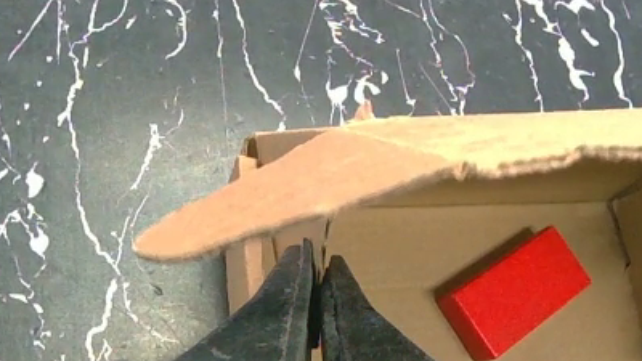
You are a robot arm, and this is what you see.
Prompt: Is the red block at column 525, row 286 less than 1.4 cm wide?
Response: No

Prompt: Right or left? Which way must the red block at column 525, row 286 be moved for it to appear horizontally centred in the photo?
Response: Left

